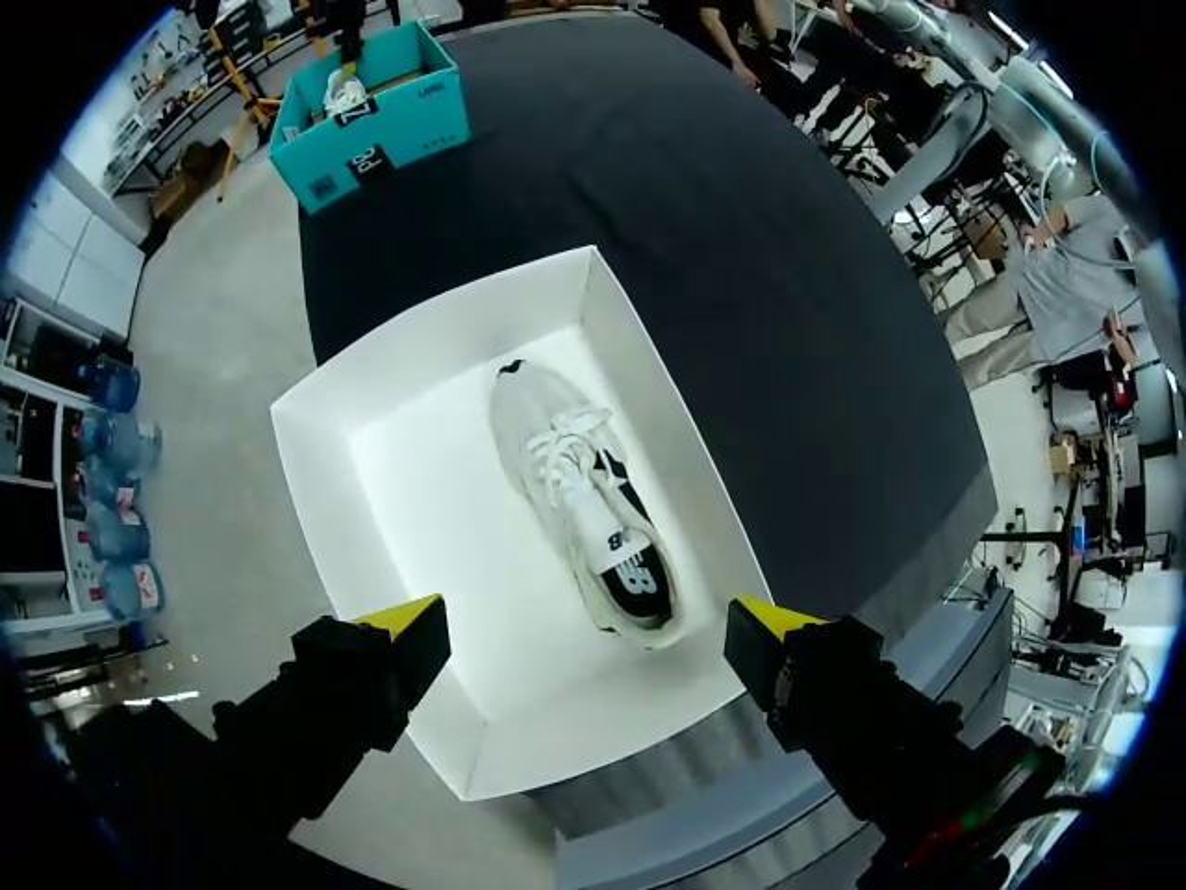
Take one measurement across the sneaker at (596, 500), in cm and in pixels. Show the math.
Actual size ~ 8.3 cm
Edge pixels: (542, 522), (632, 486)
Apparent size = sqrt((632 - 542)**2 + (522 - 486)**2) = 97 px
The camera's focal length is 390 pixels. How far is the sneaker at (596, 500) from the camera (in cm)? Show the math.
Distance from the camera = focal length * actual size / apparent size = 390 * 8.3 / 97 = 33.4 cm
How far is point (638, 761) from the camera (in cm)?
36.9
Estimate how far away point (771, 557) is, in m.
0.412
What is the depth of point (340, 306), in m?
0.406
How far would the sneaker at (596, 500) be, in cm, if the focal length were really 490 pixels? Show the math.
Distance from the camera = focal length * actual size / apparent size = 490 * 8.3 / 97 = 41.9 cm
